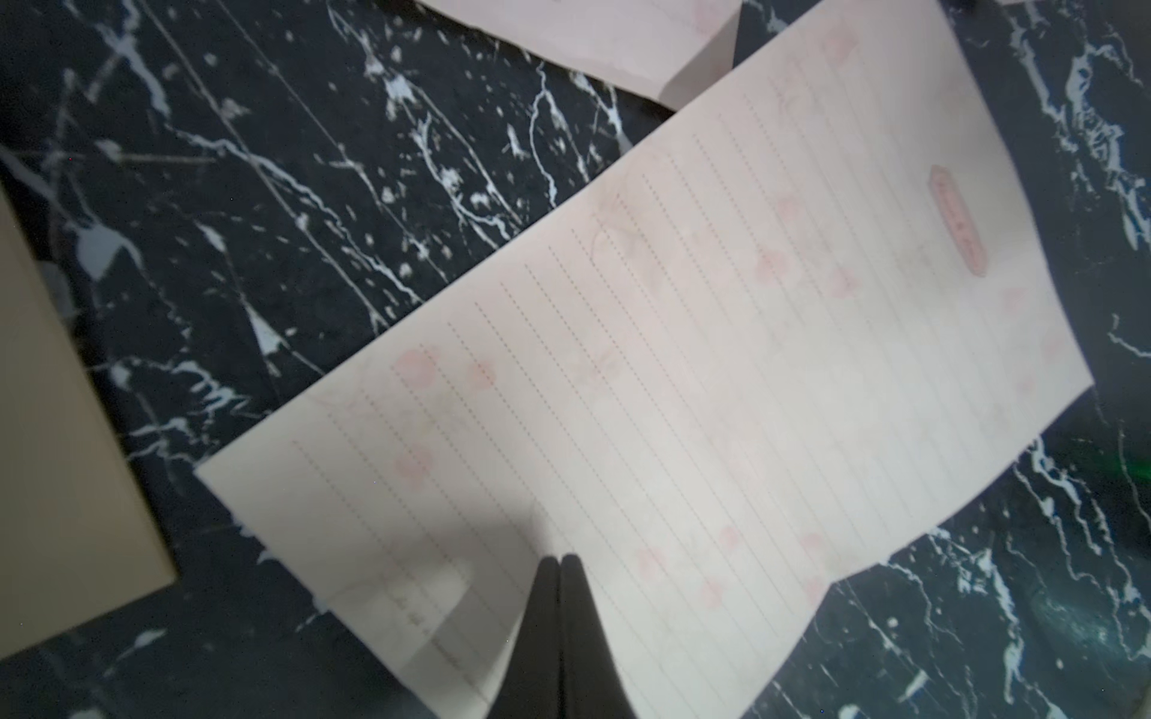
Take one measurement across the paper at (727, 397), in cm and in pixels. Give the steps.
Actual size ≈ 25.3 cm
Edge pixels: (381, 658), (1017, 180)
Size in the image = √((1017 − 381)² + (658 − 180)²) = 796 px
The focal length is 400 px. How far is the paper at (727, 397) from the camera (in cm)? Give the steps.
Distance from the camera = focal length × actual size ÷ size in the image = 400 × 25.3 ÷ 796 = 12.7 cm
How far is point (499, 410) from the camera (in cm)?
10.0
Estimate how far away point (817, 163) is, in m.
0.123
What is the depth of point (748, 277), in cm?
11.7
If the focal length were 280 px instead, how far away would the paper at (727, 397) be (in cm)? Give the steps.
Distance from the camera = focal length × actual size ÷ size in the image = 280 × 25.3 ÷ 796 = 8.9 cm
